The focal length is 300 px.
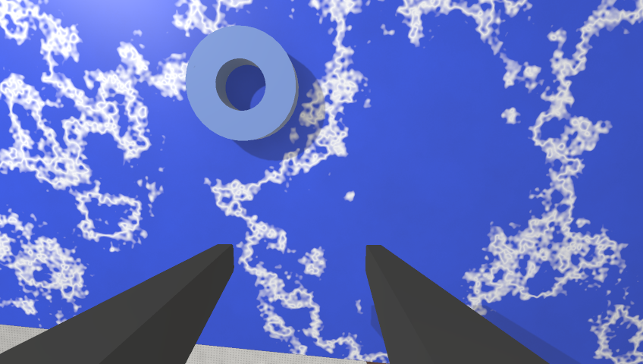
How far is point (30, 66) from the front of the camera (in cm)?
20.8

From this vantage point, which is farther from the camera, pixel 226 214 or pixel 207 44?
pixel 226 214

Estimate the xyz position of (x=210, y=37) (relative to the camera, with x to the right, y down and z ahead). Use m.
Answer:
(-0.069, -0.089, 0.185)

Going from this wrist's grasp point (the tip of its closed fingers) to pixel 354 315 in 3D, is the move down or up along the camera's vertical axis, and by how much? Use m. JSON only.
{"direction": "down", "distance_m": 0.070}

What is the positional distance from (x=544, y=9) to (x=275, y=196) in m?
0.221

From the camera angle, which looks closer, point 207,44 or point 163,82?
point 207,44

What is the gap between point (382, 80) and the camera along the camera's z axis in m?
0.206

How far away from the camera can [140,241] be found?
0.750ft

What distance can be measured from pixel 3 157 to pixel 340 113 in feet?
0.817

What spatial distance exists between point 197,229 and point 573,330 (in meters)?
0.304

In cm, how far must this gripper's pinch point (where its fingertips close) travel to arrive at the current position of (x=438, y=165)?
12.8

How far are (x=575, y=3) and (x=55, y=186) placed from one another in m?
0.384

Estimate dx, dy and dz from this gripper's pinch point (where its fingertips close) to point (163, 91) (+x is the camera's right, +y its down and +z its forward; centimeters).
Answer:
(-10.1, -10.0, 6.6)

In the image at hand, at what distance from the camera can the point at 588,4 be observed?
0.641ft

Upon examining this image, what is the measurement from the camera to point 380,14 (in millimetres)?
199

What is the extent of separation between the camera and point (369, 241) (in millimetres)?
226

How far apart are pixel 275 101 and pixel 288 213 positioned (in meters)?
0.082

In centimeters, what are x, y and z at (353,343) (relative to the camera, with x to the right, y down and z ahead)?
(2.6, 13.0, 24.0)

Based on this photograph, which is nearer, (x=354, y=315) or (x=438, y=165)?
(x=438, y=165)

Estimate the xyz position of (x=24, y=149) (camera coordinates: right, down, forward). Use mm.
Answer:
(-216, -24, 218)

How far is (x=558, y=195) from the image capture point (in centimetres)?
21.7

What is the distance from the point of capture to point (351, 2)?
19.8cm

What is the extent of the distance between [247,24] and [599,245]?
301 millimetres

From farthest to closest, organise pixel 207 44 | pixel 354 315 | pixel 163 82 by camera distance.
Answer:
pixel 354 315
pixel 163 82
pixel 207 44

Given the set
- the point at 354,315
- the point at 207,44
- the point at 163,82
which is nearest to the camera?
the point at 207,44

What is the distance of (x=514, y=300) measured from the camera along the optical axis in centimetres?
23.2

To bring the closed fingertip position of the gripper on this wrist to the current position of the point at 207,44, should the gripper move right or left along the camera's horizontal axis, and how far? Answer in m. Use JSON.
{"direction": "left", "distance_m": 0.061}
